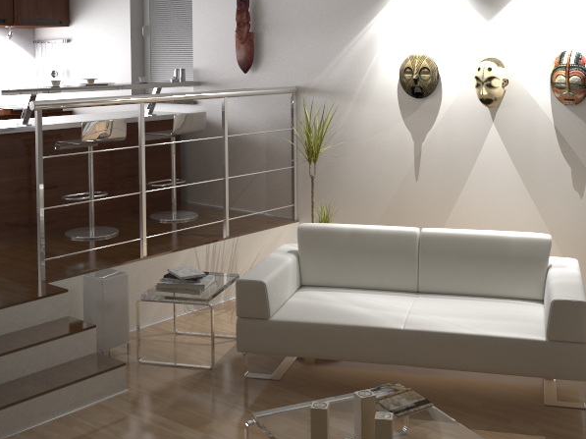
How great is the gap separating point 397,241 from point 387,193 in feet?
4.05

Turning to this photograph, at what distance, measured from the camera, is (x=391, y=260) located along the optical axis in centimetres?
503

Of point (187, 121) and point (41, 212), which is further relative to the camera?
point (187, 121)

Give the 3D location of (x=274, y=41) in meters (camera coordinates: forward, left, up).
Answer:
(6.70, 0.15, 1.40)

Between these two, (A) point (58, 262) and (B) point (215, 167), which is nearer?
(A) point (58, 262)

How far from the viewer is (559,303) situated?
4.20m

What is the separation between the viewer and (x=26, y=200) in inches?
252

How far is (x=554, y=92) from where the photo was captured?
17.2ft

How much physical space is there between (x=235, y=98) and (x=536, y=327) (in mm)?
3518

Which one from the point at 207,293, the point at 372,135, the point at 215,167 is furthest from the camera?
the point at 215,167

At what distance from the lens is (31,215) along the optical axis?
6459 mm

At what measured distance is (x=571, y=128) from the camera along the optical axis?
5242 millimetres

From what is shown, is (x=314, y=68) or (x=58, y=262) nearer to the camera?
(x=58, y=262)

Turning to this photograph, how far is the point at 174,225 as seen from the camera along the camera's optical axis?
6.67m

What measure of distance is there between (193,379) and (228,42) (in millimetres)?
3172

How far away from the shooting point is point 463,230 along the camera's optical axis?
4.98m

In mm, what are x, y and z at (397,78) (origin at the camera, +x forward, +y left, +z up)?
(6007, -738, 995)

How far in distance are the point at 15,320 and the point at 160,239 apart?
63.6 inches

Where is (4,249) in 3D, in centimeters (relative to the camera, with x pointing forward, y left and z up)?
(592, 195, -20)

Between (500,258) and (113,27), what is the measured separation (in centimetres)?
468

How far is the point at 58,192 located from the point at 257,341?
2.66m

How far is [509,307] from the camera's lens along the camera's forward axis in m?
4.68

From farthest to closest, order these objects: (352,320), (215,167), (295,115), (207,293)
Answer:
(215,167), (295,115), (207,293), (352,320)
